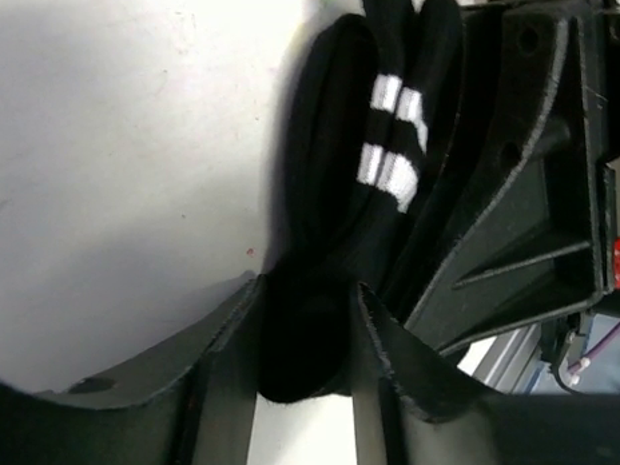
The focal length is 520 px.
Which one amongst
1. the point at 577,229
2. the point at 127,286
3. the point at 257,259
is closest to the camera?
the point at 127,286

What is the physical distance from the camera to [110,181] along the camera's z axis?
0.114m

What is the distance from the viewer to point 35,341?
0.353 feet

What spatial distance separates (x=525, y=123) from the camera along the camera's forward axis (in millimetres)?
153

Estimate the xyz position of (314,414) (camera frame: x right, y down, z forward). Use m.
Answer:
(0.002, 0.065, 0.186)

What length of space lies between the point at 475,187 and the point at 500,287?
1.55 inches

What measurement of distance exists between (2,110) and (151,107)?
3.1cm

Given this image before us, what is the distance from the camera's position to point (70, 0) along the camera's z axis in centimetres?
10.2

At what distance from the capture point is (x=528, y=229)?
0.577 feet

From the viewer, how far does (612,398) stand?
0.109 ft

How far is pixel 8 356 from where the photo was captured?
104 millimetres

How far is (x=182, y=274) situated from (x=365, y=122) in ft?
0.235

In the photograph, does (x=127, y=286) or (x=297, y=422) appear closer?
(x=127, y=286)

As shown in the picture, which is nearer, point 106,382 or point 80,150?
point 106,382

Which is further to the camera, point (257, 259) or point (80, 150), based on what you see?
point (257, 259)

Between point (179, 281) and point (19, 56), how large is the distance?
0.061 metres

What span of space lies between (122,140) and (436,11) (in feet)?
0.315

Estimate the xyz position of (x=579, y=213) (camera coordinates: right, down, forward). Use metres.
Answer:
(0.089, -0.006, 0.170)

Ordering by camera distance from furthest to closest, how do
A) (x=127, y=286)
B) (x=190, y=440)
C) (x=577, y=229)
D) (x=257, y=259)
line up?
(x=577, y=229), (x=257, y=259), (x=127, y=286), (x=190, y=440)

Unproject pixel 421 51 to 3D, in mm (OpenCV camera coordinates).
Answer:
(32, -52, 150)

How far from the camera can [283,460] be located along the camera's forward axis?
177 mm

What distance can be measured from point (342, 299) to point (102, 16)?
95mm

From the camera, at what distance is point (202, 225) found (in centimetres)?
13.5
